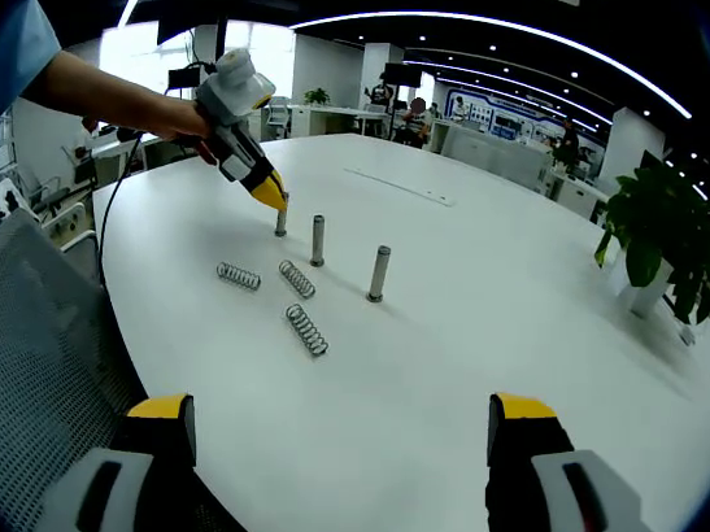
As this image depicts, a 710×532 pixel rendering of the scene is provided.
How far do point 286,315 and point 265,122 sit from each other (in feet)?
15.289

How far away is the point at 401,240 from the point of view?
1.267ft

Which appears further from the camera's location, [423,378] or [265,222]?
[265,222]

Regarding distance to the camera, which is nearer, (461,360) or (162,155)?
(461,360)

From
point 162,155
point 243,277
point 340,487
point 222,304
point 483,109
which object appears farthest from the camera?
point 483,109

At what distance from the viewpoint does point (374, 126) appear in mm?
3918

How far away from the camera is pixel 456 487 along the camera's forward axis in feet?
0.415

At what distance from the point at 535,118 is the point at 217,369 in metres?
7.622

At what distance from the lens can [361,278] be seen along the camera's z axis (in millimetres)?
302

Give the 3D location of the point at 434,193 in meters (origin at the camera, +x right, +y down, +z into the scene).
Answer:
(0.180, -0.163, 0.589)

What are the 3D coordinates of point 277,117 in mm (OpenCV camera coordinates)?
(-1245, -2436, 3870)

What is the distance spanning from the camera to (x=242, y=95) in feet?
0.732

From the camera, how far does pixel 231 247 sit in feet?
1.059

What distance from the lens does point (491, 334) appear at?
0.250m

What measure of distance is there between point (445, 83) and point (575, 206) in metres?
5.571

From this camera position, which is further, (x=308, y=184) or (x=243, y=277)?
(x=308, y=184)

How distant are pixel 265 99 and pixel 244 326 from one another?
0.240 meters

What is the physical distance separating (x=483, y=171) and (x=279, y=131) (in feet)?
13.337

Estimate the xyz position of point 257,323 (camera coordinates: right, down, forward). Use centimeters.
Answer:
(-8.6, 5.1, 22.8)

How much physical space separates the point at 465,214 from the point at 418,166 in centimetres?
36.2

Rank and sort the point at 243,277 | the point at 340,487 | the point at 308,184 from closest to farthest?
the point at 340,487 < the point at 243,277 < the point at 308,184

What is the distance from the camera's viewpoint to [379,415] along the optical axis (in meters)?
0.172

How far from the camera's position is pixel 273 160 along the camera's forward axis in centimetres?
70.2
